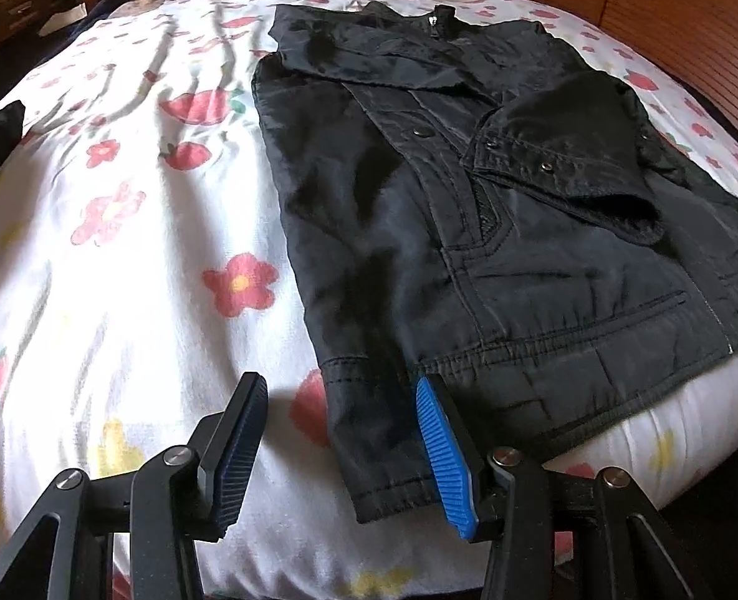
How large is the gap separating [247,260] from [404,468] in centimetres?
12.4

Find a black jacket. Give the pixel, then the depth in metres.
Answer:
[469,234], 0.199 metres

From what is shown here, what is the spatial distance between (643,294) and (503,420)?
0.425ft

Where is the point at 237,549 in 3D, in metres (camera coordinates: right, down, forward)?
(-0.044, 0.088, 0.110)

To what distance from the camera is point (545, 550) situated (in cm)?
5.1

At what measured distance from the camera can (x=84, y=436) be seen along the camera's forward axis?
0.123 meters

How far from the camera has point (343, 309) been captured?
160 millimetres

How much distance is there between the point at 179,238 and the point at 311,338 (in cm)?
10.2

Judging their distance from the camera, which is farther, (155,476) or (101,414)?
(101,414)

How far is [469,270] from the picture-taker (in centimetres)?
18.5

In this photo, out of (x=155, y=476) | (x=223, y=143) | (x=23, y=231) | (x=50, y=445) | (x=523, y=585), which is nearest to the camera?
(x=523, y=585)

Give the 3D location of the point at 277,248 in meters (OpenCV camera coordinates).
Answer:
(-0.047, -0.026, 0.194)

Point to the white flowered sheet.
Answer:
(126, 204)

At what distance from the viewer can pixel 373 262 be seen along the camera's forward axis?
0.596 ft

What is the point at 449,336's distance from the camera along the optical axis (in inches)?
6.35

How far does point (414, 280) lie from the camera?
178 millimetres

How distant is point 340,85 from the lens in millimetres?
341

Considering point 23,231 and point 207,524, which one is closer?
point 207,524

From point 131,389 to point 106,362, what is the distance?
0.021 m
